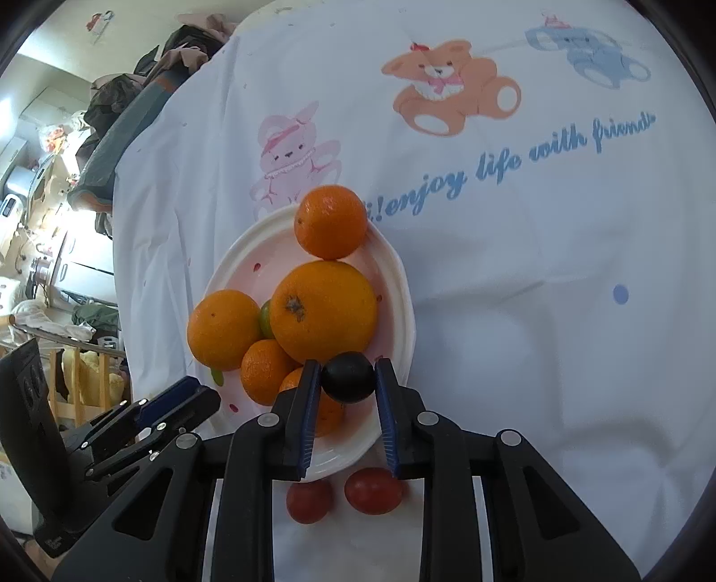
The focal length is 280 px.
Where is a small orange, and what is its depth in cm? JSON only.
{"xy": [331, 219], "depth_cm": 14.1}
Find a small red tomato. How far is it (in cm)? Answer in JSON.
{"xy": [374, 492], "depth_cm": 12.3}
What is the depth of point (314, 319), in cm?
13.8
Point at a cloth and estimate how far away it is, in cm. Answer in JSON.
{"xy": [553, 233], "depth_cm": 11.4}
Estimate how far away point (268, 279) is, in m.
0.227
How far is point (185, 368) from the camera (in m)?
0.248
